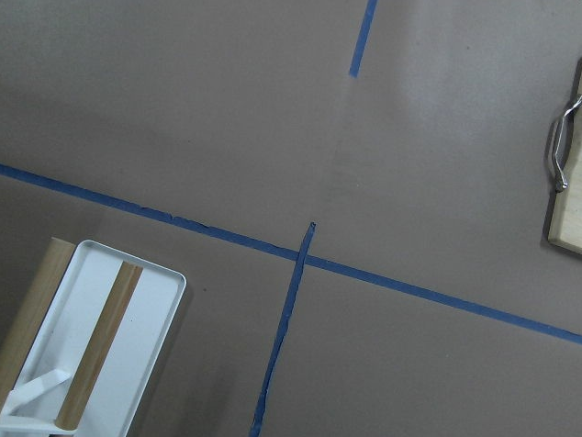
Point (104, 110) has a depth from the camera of 428 mm.
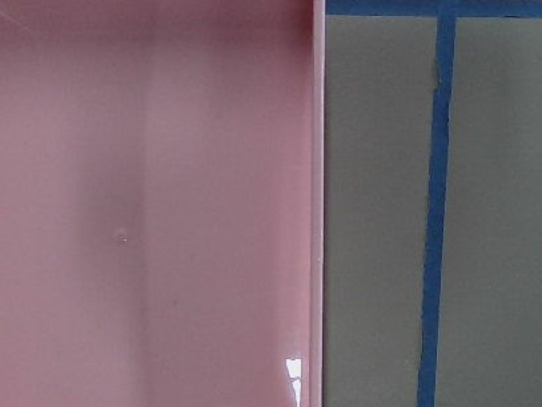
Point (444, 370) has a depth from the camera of 352 mm.
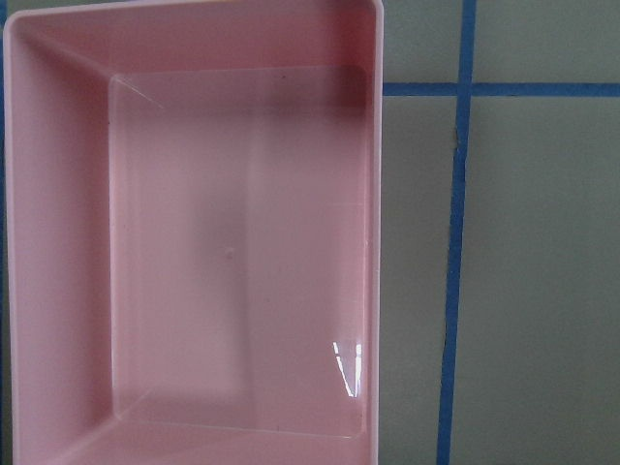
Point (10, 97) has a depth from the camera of 293 mm.
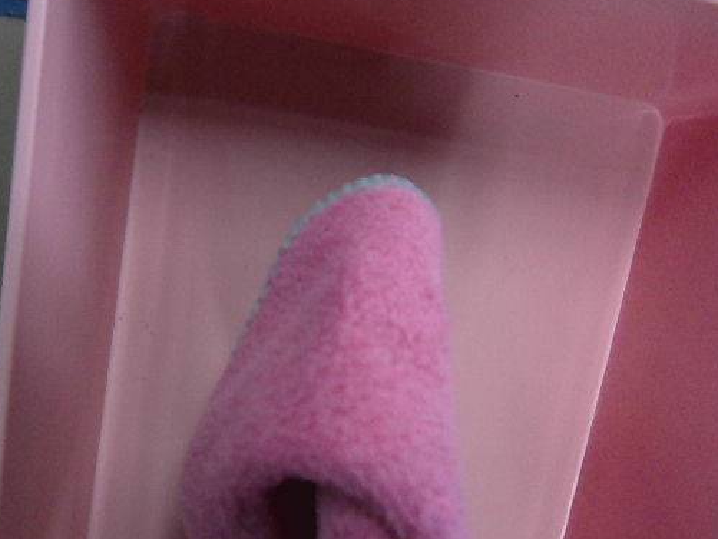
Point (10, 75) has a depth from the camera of 262 mm.
